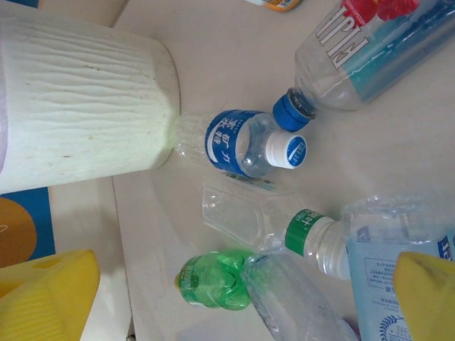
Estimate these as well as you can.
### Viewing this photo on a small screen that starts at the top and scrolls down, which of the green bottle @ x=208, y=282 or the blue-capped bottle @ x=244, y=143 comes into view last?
the green bottle

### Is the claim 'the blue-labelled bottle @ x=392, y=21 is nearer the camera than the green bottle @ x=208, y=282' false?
no

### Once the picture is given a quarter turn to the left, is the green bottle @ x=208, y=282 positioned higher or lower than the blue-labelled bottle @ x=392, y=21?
lower

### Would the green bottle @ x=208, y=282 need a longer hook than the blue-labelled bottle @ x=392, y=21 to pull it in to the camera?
yes

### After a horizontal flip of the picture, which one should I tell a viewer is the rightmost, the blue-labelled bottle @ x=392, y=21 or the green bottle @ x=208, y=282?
the green bottle

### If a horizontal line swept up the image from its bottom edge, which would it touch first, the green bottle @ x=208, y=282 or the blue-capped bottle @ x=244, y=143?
the green bottle

